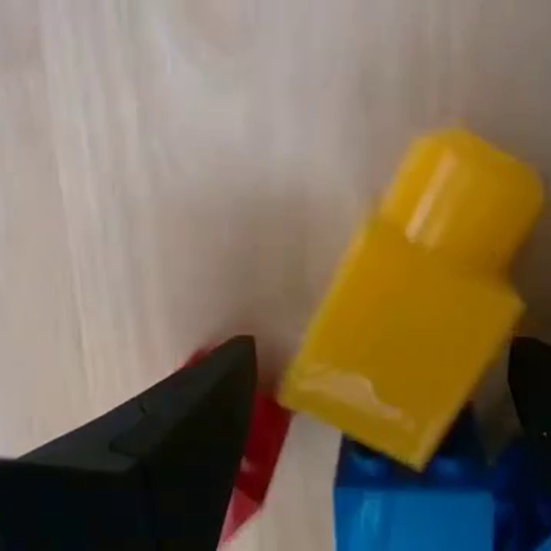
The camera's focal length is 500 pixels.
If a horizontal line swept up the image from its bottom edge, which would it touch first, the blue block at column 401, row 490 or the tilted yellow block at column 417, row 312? the blue block
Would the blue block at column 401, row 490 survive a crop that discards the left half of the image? yes
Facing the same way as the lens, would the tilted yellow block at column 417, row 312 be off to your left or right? right
